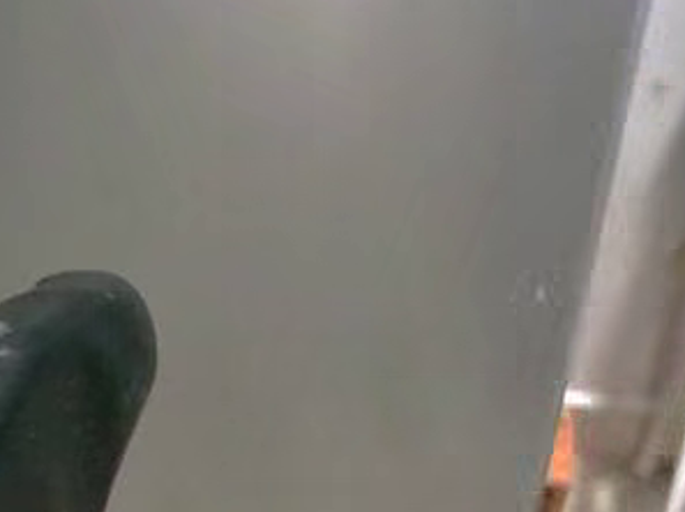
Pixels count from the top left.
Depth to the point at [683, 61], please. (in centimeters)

~82.4 centimeters

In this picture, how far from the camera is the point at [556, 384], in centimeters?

~44.3 centimeters

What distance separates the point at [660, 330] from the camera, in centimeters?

~94.4 centimeters

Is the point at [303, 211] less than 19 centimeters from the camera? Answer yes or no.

no

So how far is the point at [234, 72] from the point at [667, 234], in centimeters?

~65.5 centimeters

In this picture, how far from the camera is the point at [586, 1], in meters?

~0.335 meters

